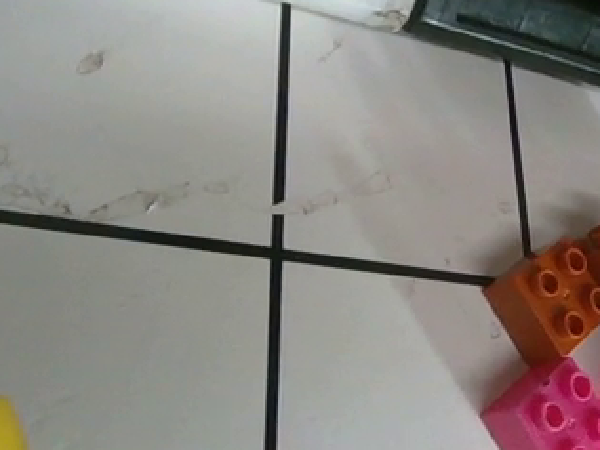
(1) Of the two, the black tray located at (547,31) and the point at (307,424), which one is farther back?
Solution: The black tray located at (547,31) is deeper.
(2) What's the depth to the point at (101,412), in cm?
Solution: Depth: 20 cm.
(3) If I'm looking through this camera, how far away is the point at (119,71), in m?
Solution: Roughly 0.24 m from the viewpoint.
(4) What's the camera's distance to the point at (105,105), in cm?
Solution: Maybe 23 cm.
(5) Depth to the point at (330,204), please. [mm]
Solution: Approximately 251 mm.
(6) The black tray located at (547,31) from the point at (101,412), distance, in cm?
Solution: Somewhere around 20 cm.
